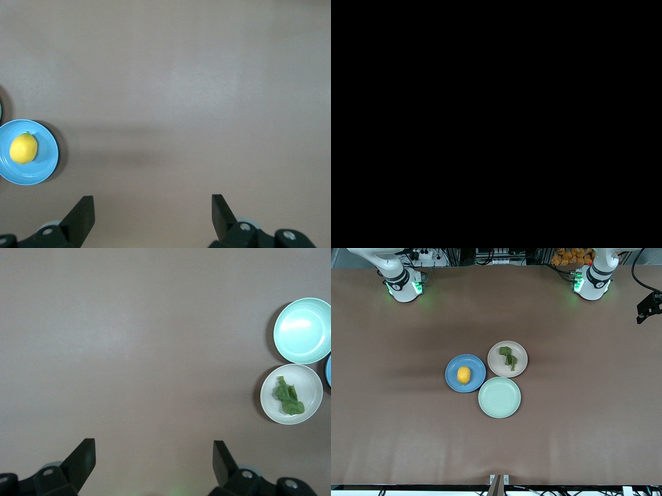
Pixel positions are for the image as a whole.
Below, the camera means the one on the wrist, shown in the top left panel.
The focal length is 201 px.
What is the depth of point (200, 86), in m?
0.596
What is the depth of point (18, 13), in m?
0.575
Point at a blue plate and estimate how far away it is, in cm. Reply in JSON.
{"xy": [47, 155], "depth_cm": 60.8}
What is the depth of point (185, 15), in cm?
57.7
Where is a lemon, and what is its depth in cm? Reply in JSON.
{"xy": [23, 148], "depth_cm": 54.9}
